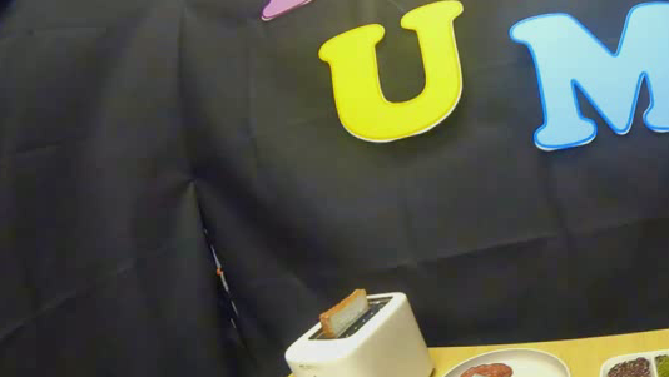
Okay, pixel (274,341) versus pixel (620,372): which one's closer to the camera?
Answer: pixel (620,372)
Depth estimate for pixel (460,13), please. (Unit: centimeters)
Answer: 75.4 centimetres
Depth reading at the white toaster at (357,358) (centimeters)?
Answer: 46.0 centimetres
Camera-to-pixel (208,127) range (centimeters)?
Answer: 109.6 centimetres
